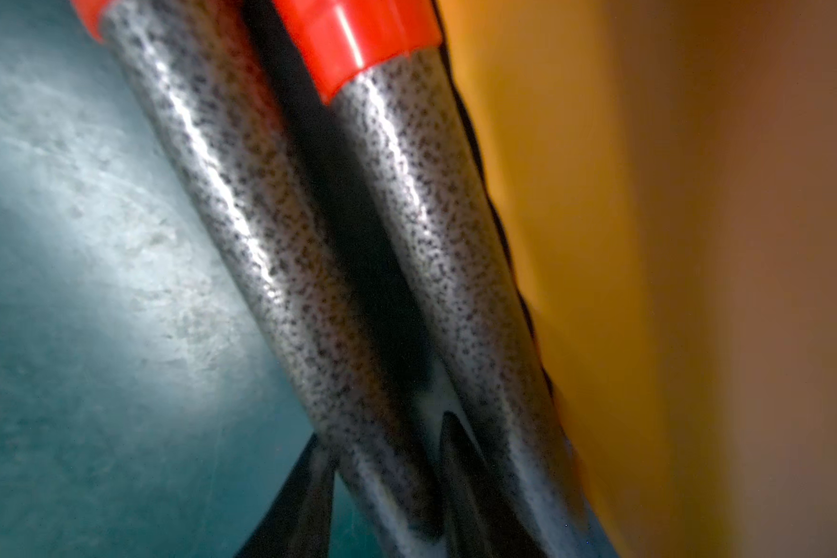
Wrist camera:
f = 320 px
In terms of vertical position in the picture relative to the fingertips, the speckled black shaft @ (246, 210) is further up.
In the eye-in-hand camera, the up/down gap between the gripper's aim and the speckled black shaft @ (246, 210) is 69 mm up.
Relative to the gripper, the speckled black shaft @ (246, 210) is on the left.
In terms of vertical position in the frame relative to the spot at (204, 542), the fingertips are further up.
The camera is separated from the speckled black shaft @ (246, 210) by 61 mm.
